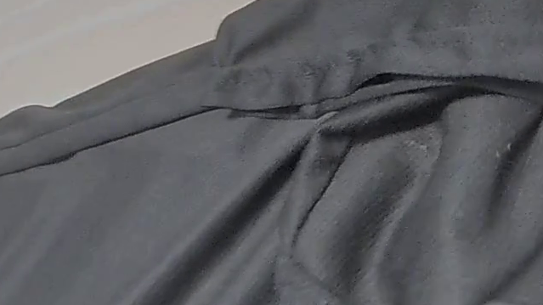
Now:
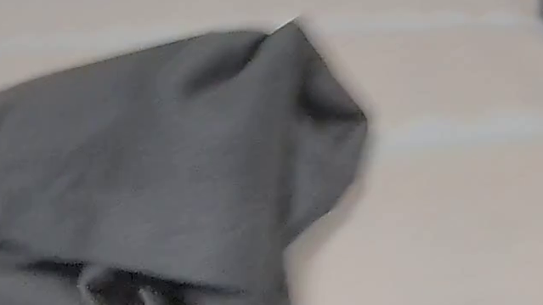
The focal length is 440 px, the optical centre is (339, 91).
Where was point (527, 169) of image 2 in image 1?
out of view
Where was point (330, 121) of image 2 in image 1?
out of view
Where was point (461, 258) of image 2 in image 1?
out of view
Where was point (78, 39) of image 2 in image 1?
out of view
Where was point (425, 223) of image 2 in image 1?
out of view
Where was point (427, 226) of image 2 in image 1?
out of view
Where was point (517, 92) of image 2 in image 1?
out of view
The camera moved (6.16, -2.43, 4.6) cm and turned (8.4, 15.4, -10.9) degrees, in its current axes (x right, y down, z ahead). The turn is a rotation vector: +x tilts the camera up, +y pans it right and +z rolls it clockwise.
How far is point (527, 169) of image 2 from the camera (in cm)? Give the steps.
Same point in image 1: out of view, so can't triangulate
Depth by eye ≈ 14.2 cm
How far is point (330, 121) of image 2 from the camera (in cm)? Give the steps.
Same point in image 1: out of view, so can't triangulate
Depth by eye ≈ 13.9 cm
